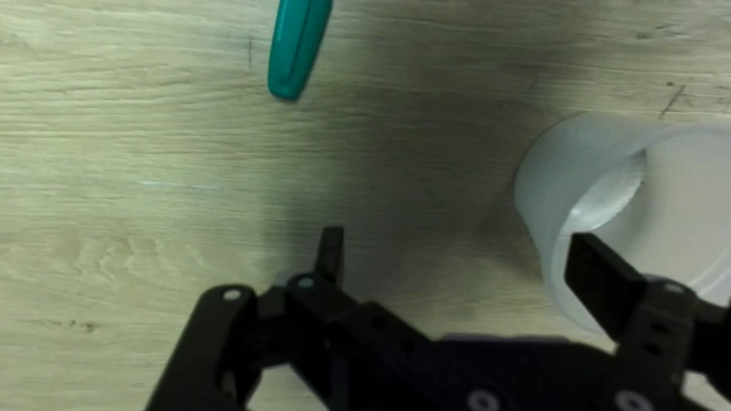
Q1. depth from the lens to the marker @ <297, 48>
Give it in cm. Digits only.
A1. 20

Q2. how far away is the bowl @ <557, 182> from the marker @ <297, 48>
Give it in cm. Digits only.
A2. 14

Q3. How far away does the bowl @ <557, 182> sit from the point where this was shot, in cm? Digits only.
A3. 20

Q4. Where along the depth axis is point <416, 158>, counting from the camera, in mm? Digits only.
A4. 242

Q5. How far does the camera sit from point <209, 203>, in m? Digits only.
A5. 0.24

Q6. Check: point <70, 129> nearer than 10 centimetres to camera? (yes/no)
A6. No

